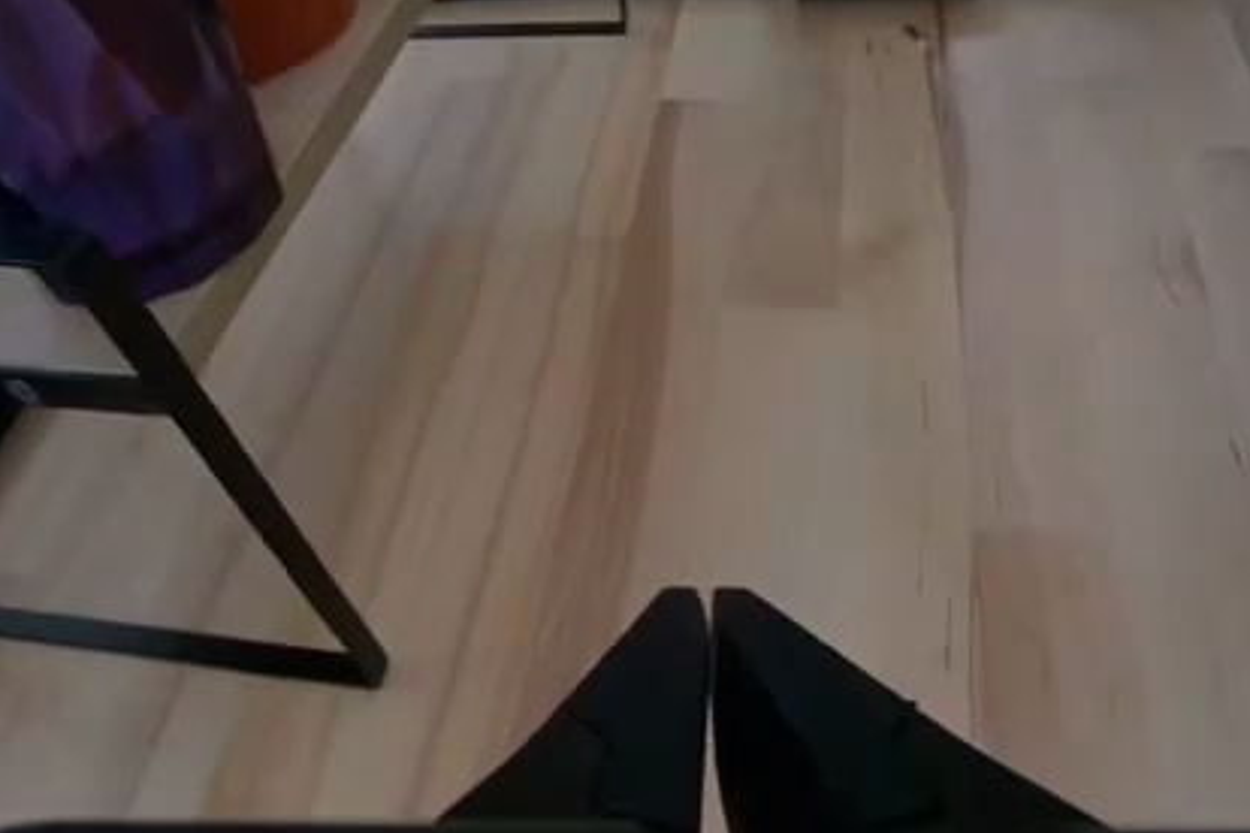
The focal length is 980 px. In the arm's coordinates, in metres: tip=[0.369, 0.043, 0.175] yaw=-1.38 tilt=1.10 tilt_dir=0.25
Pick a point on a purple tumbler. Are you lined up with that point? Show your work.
Purple tumbler: pixel (31, 31)
Spot straight below the gripper: below the picture
Offset right in the picture ≈ -0.115 m
Offset up in the picture ≈ 0.118 m
Picture right, in the arm's axes = (cos(yaw), sin(yaw)) = (cos(-1.38), sin(-1.38)) = (0.190, -0.982)
Picture up, in the arm's axes = (-sin(yaw), cos(yaw)) = (0.982, 0.190)
Move = offset right · picture right + offset up · picture up = -0.115 · (0.190, -0.982) + 0.118 · (0.982, 0.190) = (0.094, 0.135) m
Goal = tip + move = (0.369, 0.043) + (0.094, 0.135) = (0.463, 0.178) m
Distance to move = √(0.094² + 0.135²) = 0.165 m
Lined up (within 0.02 m)? 0.165 ≥ 0.02, so no
